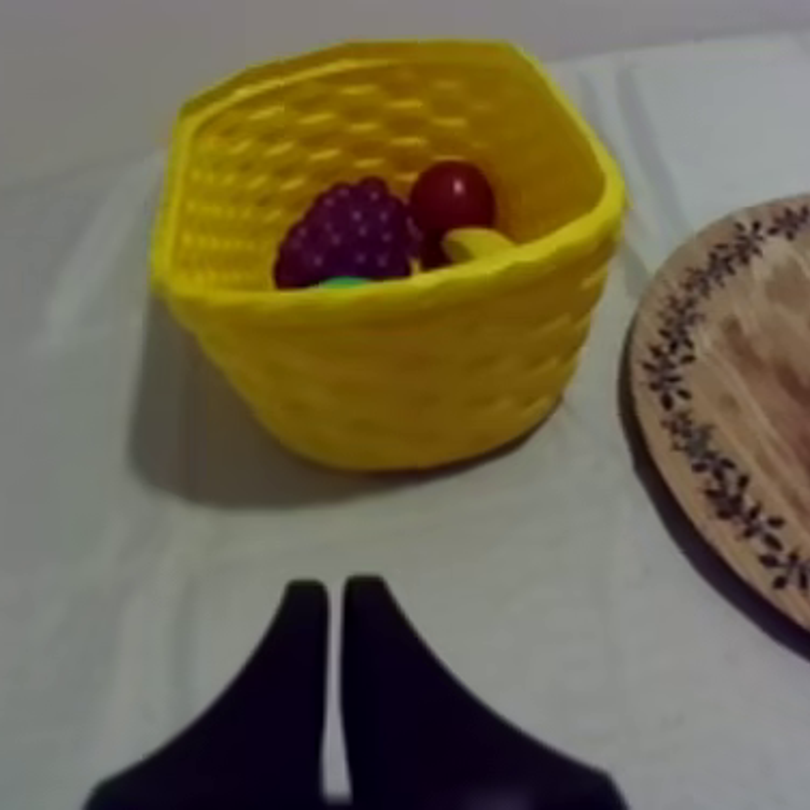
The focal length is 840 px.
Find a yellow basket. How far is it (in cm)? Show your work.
Location: (397, 371)
Opposite edges: (154, 255), (610, 255)
Size in the image = 610 − 154 = 456 px
True size ≈ 17.5 cm
Distance from the camera = focal length × true size ÷ size in the image = 840 × 17.5 ÷ 456 = 32.2 cm
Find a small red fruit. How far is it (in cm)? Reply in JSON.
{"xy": [453, 194], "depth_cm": 43.4}
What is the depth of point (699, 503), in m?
0.30
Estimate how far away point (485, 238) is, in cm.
41.0
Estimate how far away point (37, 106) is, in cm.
60.0
